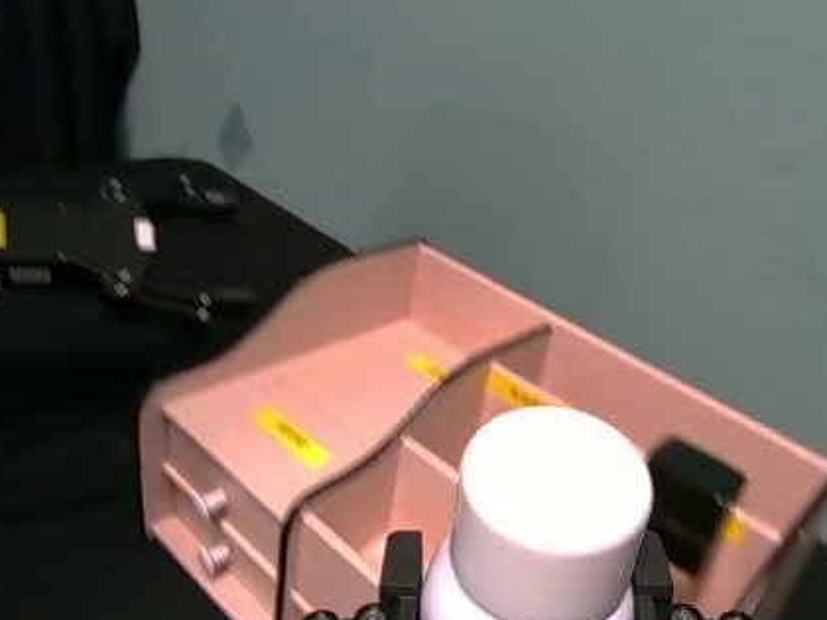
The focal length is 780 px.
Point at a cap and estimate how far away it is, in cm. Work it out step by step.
Position in the image: (556, 495)
Edges: (459, 507), (643, 531)
Size in the image = √((643 − 459)² + (531 − 507)²) = 186 px
True size ≈ 3.1 cm
Depth = focal length × true size / size in the image = 780 × 3.1 / 186 = 13.0 cm
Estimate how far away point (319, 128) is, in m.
0.787
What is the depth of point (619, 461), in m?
0.140
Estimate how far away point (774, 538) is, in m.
0.315
